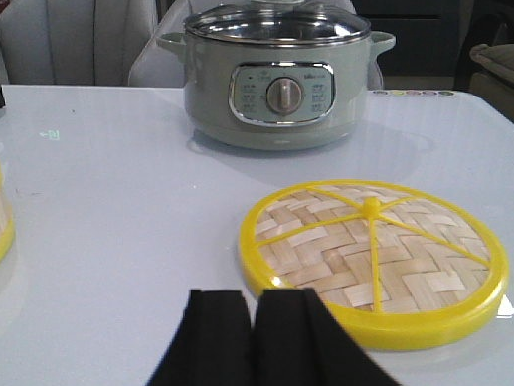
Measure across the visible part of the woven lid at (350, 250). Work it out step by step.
True size ≈ 21.3 cm
Edge pixels: (252, 208), (495, 312)
Size in the image = √((495 - 252)² + (312 - 208)²) = 264 px
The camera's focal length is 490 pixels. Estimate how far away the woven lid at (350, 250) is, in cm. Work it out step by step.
Distance from the camera = focal length · true size / size in the image = 490 · 21.3 / 264 = 39.5 cm
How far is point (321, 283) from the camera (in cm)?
35.7
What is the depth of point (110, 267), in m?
0.41
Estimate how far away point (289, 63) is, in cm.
53.9
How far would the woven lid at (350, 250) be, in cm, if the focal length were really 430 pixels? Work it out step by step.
Distance from the camera = focal length · true size / size in the image = 430 · 21.3 / 264 = 34.7 cm
